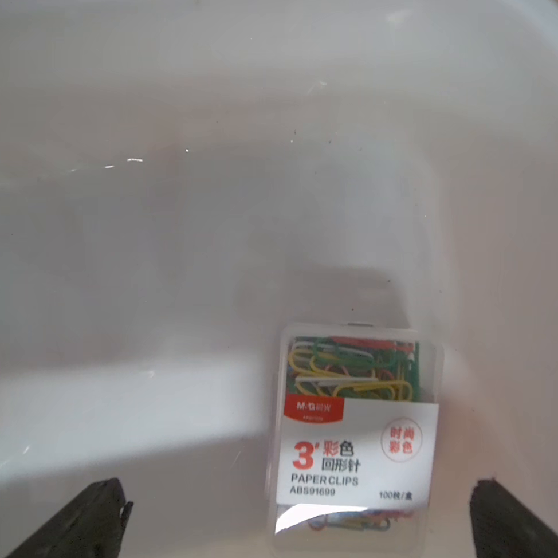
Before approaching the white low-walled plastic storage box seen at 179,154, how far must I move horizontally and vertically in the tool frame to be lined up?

left: 3.5 centimetres, up: 6.8 centimetres

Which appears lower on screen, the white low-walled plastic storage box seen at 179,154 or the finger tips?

the finger tips

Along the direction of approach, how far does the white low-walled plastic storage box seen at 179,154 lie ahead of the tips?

6.8 centimetres

